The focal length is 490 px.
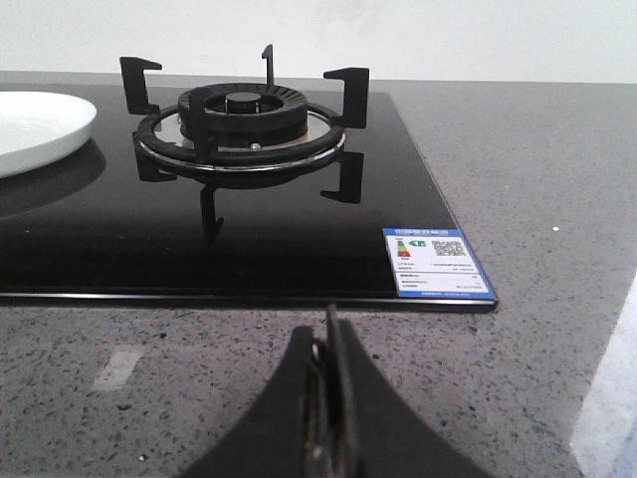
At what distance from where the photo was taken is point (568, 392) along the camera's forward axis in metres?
0.20

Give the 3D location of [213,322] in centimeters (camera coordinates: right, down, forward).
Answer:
(-4.6, 4.3, 22.3)

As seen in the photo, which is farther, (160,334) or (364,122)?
(364,122)

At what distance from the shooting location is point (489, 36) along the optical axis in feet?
2.19

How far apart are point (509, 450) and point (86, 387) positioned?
0.16 meters

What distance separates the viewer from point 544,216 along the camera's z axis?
0.33 meters

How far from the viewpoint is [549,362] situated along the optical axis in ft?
0.68

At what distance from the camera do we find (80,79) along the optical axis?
644 millimetres

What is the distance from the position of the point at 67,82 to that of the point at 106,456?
58.5cm

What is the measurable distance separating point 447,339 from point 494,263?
0.08m

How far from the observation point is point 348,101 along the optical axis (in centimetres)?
41.5

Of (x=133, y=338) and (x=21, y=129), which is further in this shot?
(x=21, y=129)

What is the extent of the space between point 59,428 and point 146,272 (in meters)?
0.09

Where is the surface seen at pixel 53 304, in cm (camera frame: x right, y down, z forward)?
(-12.2, 3.6, 23.1)

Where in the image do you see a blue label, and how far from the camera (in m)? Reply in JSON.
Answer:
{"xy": [437, 261], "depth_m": 0.264}

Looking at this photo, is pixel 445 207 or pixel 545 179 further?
pixel 545 179

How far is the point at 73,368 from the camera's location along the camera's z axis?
19.6 centimetres

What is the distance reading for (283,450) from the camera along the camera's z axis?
64 millimetres
